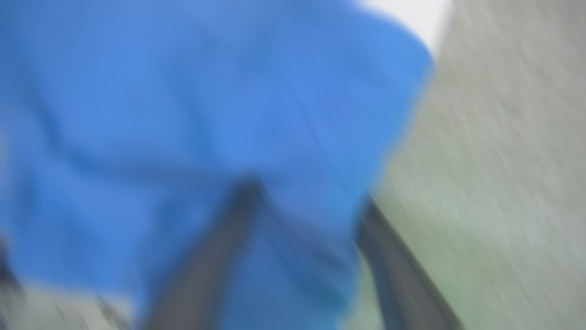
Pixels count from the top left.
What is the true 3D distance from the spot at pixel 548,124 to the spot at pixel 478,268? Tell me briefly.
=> About 56 millimeters, straight-line.
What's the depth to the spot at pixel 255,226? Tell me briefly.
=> 95 millimeters, roughly.
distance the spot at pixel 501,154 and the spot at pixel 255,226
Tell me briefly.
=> roughly 94 millimeters
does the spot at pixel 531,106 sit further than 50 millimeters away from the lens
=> Yes
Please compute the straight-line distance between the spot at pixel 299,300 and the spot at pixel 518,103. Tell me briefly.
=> Roughly 108 millimeters.
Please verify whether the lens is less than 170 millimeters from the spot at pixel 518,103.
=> Yes
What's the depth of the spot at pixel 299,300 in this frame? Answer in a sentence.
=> The camera is 93 millimeters from the spot at pixel 299,300.
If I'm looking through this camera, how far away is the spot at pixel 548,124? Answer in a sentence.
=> I'd say 71 millimeters.
